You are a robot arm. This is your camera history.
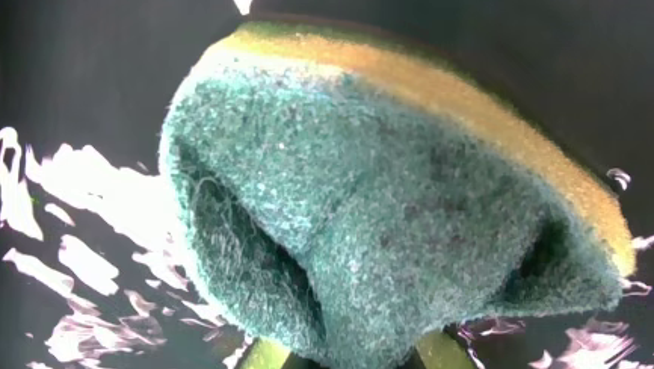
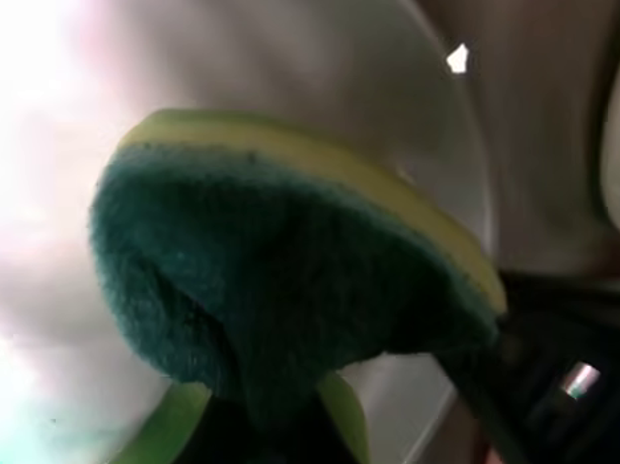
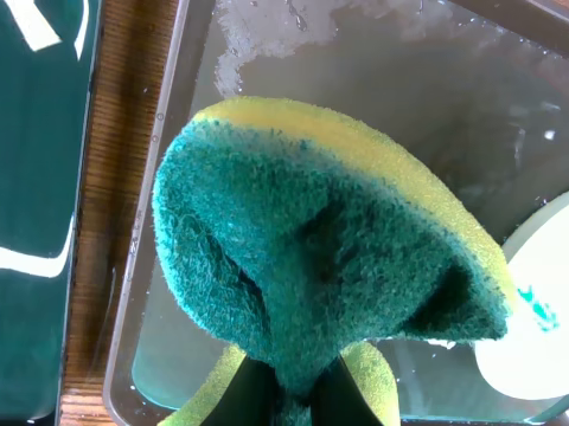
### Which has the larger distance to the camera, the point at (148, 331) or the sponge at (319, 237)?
the point at (148, 331)

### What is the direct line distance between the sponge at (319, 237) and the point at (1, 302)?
around 7.9 in

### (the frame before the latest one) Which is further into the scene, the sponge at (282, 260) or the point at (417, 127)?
the point at (417, 127)

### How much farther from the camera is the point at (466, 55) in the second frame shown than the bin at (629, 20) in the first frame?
1.5 in

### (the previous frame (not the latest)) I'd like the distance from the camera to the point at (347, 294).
around 3.3 in

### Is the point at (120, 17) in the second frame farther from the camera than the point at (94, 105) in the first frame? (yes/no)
no

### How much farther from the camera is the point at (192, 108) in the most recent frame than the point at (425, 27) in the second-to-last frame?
2.7 in

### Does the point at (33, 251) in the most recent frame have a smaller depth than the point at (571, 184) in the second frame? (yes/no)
no

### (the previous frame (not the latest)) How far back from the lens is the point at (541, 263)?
around 6.7 in

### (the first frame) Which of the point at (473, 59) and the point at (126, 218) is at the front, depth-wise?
the point at (473, 59)

